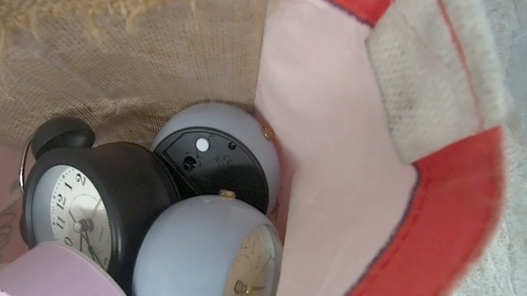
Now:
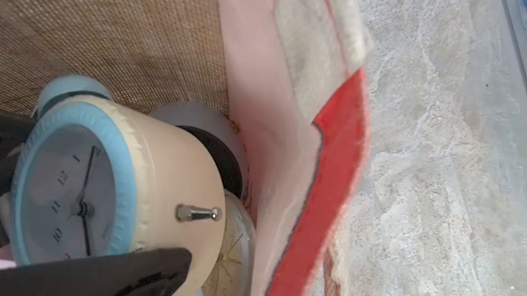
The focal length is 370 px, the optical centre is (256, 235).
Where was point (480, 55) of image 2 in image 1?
[522, 50]
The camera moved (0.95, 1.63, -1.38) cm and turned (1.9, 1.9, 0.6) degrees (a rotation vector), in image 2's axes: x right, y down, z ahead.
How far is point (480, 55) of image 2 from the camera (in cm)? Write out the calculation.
Same point in image 1: (522, 50)
Lens distortion: small, but non-square pixels can throw off triangulation
Depth ≈ 34.6 cm
